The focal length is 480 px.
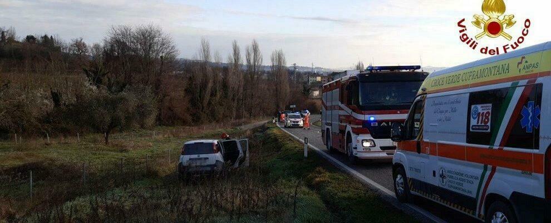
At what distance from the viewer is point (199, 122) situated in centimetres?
7612

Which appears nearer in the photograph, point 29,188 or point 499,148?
point 499,148

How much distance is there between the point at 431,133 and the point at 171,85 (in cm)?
6539

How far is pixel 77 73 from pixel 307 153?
4998 cm

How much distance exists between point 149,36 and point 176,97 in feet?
32.4

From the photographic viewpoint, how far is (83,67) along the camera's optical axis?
58.0 meters

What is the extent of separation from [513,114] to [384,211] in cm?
353

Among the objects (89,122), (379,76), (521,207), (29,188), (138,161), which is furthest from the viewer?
(89,122)

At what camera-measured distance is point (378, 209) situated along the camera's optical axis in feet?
29.0

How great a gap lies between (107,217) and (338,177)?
6.58 meters

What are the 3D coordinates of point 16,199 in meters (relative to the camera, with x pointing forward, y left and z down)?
(16.91, 9.10, 3.09)

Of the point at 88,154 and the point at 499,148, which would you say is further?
the point at 88,154

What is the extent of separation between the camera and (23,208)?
14.1m

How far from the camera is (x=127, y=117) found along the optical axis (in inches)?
1635

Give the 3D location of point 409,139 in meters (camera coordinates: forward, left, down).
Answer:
(9.24, -2.59, 0.54)

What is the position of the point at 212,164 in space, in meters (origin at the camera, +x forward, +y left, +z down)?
(17.38, 2.29, 1.92)

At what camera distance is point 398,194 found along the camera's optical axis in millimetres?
9773

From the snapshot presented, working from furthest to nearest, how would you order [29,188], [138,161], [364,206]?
[138,161]
[29,188]
[364,206]

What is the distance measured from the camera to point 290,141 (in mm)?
28047

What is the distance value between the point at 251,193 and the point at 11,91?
41.9m

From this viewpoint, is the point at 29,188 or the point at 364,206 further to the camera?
the point at 29,188

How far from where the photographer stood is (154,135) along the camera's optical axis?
174ft

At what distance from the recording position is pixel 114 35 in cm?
6769
